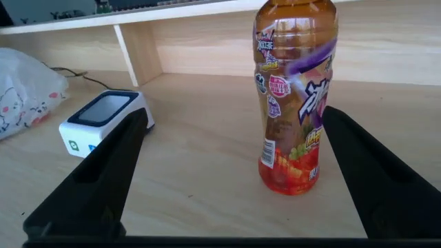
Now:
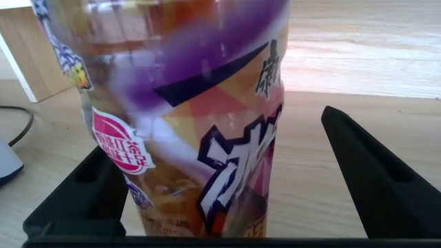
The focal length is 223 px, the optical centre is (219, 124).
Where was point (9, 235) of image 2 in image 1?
[159, 159]
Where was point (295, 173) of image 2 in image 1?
hidden
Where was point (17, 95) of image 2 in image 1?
[123, 82]
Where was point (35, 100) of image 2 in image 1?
[137, 85]
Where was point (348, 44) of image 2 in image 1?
[383, 42]
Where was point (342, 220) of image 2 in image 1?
hidden
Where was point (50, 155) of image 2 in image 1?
[163, 120]
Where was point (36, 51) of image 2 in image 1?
[140, 49]
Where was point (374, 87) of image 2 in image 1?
[406, 76]
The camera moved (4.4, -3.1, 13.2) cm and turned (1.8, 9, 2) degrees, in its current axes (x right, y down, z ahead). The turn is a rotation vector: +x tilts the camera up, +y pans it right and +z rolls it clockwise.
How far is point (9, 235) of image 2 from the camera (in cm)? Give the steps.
Same point in image 1: (159, 159)
Lens distortion: small
Without the rotation = (159, 159) rotated by (-1.8, -9, -2) degrees = (120, 171)
Parallax in x = 120 - 9 = 111 px
Pixels from centre = 120 - 219 = -99 px
Depth = (focal length * move right - pixels from centre * move ahead) / parallax = (223 * 4.4 - (-99) * 13.2) / 111 = (981.2 - (-1306.8)) / 111 = 2288 / 111 = 20.6 cm
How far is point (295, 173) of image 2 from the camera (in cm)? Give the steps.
Same point in image 1: hidden, so can't triangulate
Estimated depth: about 23.4 cm
